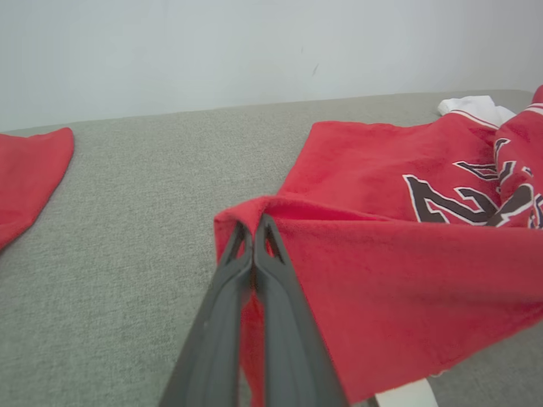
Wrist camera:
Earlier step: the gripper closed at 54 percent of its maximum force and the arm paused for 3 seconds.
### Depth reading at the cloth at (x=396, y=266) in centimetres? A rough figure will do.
14 cm

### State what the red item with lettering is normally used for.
Wearing on the body

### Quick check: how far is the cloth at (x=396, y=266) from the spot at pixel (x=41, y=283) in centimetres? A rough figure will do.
19 cm

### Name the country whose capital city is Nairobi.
Kenya

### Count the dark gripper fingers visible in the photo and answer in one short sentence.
There are two dark gripper fingers.

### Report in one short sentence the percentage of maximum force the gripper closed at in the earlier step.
The gripper closed at 54 percent of its maximum force.

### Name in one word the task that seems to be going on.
Folding

